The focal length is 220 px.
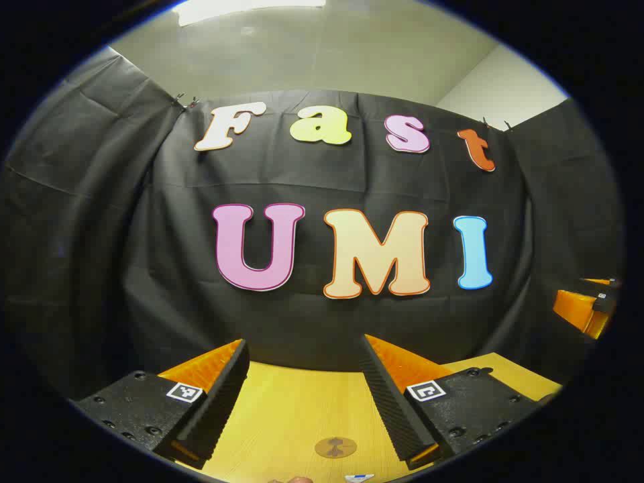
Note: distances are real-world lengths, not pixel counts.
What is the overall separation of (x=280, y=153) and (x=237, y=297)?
1.895 feet

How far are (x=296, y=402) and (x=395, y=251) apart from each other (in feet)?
1.867

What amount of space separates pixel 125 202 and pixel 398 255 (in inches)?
40.55

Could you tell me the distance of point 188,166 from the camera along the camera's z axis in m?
0.699

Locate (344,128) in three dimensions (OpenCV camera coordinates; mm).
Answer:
(98, -509, 743)

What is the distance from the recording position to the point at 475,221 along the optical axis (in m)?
0.639

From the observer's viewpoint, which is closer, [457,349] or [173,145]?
[457,349]

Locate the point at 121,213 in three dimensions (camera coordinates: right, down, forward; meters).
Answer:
(-0.763, -0.129, 0.548)

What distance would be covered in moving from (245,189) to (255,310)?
444 mm

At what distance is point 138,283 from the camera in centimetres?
57.2

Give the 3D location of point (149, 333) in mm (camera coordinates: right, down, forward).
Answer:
(-660, 405, 555)

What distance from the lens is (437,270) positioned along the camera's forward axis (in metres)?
0.631

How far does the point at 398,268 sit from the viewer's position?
629 mm

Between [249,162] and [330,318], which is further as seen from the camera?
[249,162]

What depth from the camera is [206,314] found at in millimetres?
596

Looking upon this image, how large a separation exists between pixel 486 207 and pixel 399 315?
580 mm

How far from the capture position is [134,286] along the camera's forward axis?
1.859 ft

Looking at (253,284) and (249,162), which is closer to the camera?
(253,284)

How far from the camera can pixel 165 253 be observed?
61.2 cm

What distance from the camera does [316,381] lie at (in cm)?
52.3

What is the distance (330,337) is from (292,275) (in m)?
0.255
